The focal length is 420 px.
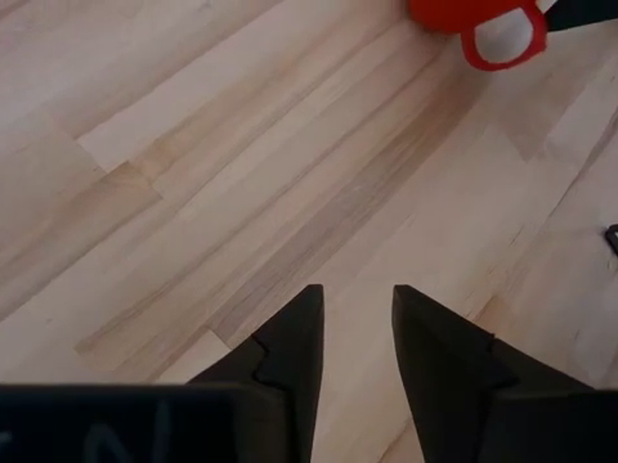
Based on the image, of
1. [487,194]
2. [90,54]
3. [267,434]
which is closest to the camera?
[267,434]

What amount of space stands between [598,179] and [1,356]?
46.7 cm

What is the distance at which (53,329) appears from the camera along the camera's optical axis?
0.670 ft

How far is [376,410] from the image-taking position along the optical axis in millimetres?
264

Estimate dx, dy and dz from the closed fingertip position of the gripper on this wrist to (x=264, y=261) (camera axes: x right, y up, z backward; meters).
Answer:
(-0.040, 0.002, -0.140)

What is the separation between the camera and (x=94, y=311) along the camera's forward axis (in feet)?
0.696

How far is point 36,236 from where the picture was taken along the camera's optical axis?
207 mm

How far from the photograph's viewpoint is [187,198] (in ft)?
0.776

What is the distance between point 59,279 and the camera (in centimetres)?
20.8

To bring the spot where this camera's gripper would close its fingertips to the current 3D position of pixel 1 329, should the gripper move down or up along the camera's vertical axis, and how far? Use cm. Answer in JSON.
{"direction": "down", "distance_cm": 2.6}

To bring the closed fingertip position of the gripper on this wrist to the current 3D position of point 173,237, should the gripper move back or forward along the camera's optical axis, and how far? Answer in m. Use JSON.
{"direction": "forward", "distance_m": 0.122}

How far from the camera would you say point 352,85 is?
0.948ft

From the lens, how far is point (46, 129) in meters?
0.215

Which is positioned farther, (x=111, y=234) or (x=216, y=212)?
(x=216, y=212)

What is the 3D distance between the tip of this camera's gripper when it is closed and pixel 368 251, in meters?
0.170

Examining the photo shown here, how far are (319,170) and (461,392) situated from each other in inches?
8.52

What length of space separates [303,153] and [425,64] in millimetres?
131

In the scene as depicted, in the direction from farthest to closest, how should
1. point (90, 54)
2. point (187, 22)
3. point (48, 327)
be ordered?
point (187, 22)
point (90, 54)
point (48, 327)

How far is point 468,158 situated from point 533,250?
9.6cm

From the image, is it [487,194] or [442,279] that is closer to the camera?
[442,279]

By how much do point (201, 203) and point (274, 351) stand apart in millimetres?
183

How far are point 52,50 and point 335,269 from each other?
0.197m

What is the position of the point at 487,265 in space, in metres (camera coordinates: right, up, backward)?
(0.137, -0.026, -0.315)

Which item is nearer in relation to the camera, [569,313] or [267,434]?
[267,434]

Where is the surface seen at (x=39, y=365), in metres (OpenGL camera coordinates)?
(-0.128, -0.064, -0.200)

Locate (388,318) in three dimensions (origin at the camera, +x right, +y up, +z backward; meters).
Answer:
(0.053, -0.058, -0.276)

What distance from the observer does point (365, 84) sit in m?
0.293
